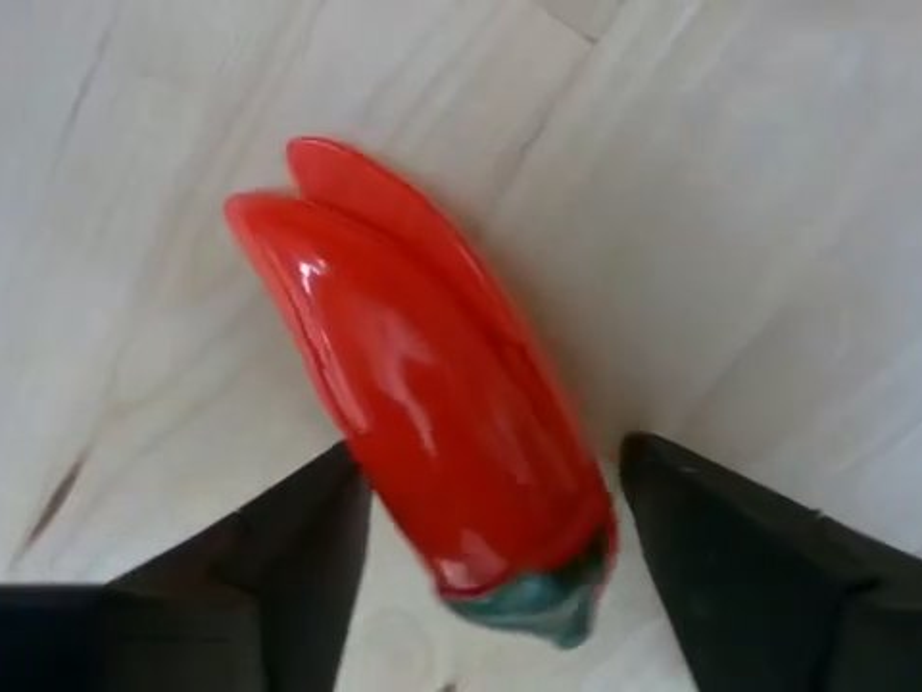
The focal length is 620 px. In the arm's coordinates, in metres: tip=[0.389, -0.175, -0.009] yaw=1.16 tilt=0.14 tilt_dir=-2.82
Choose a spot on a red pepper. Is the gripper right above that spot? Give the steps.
Red pepper: pixel (425, 402)
Spot straight below the gripper: (488, 461)
Error right in the image ≈ -0.009 m
Error up in the image ≈ 0.018 m
Image right, in the arm's axes = (cos(yaw), sin(yaw)) = (cos(1.16), sin(1.16)) = (0.399, 0.917)
Image up, in the arm's axes = (-sin(yaw), cos(yaw)) = (-0.917, 0.399)
Move = error right × image right + error up × image up = -0.009 × (0.399, 0.917) + 0.018 × (-0.917, 0.399) = (-0.020, -0.001) m
Target = tip + move = (0.389, -0.175) + (-0.020, -0.001) = (0.369, -0.176) m
Length of the move = √((-0.020)² + (-0.001)²) = 0.02002 m
Lined up (within 0.02 m)? 0.02002 ≥ 0.02, so no
